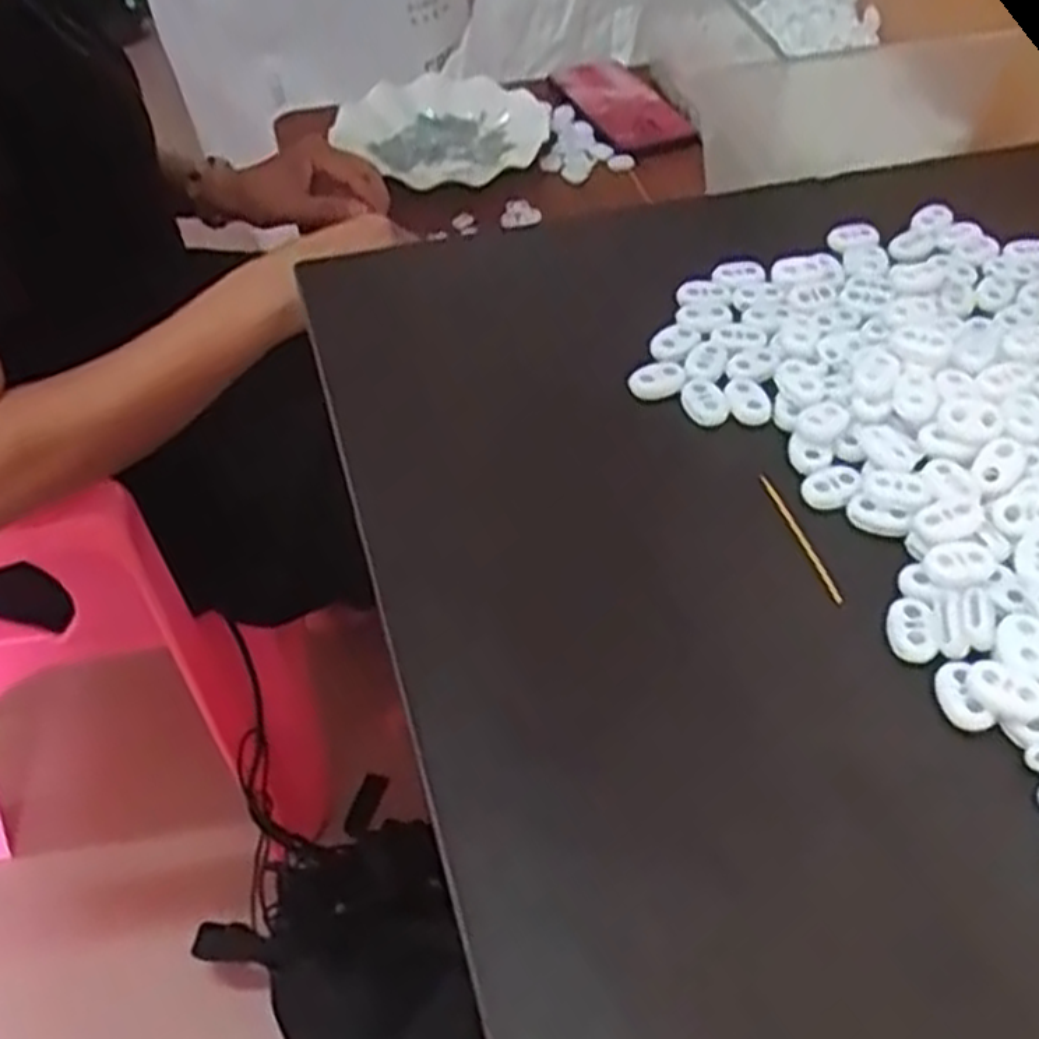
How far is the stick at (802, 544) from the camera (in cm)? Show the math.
Edges: (761, 474), (841, 605)
Physical size ≈ 5.2 cm
Size in the image = √((841 - 761)² + (605 - 474)²) = 153 px
Focal length ≈ 1100 px
Depth = focal length · physical size / size in the image = 1100 · 5.2 / 153 = 37.4 cm
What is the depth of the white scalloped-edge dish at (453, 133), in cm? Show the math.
Edges: (328, 133), (550, 132)
Physical size ≈ 19.2 cm
Size in the image = √((550 - 328)² + (133 - 132)²) = 222 px
Depth = focal length · physical size / size in the image = 1100 · 19.2 / 222 = 95.1 cm
